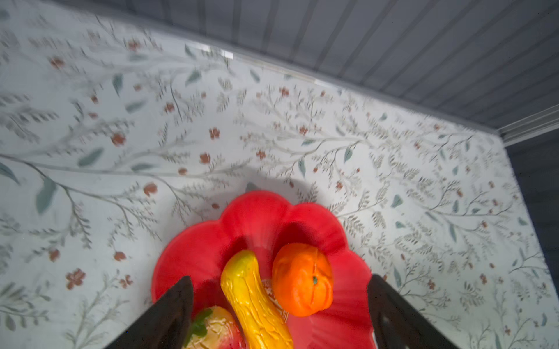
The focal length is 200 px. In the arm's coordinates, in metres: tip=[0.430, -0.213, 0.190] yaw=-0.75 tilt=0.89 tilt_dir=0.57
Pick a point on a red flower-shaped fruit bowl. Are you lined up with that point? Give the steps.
Red flower-shaped fruit bowl: at (261, 223)
Going straight down, the gripper lands at: (242, 272)
Error right in the image: about 0.022 m
Error up in the image: about 0.050 m
Image right, in the arm's axes = (cos(yaw), sin(yaw)) = (cos(-0.75), sin(-0.75)) = (0.732, -0.682)
Image up, in the arm's axes = (-sin(yaw), cos(yaw)) = (0.682, 0.732)
Move = error right * image right + error up * image up = 0.022 * (0.732, -0.682) + 0.050 * (0.682, 0.732) = (0.050, 0.022) m
Goal = tip + move = (0.430, -0.213) + (0.050, 0.022) = (0.480, -0.191) m
Distance to move = sqrt(0.050^2 + 0.022^2) = 0.055 m
Lined up (within 0.02 m)? 0.055 >= 0.02, so no
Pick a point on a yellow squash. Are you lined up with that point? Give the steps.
Yellow squash: at (265, 329)
Going straight down, the gripper lands at: (242, 272)
Error right in the image: about 0.026 m
Error up in the image: about -0.050 m
Image right, in the arm's axes = (cos(yaw), sin(yaw)) = (cos(-0.75), sin(-0.75)) = (0.732, -0.682)
Image up, in the arm's axes = (-sin(yaw), cos(yaw)) = (0.682, 0.732)
Move = error right * image right + error up * image up = 0.026 * (0.732, -0.682) + (-0.050) * (0.682, 0.732) = (-0.015, -0.054) m
Goal = tip + move = (0.430, -0.213) + (-0.015, -0.054) = (0.415, -0.267) m
Distance to move = sqrt((-0.015)^2 + (-0.054)^2) = 0.056 m
Lined up (within 0.02 m)? 0.056 >= 0.02, so no
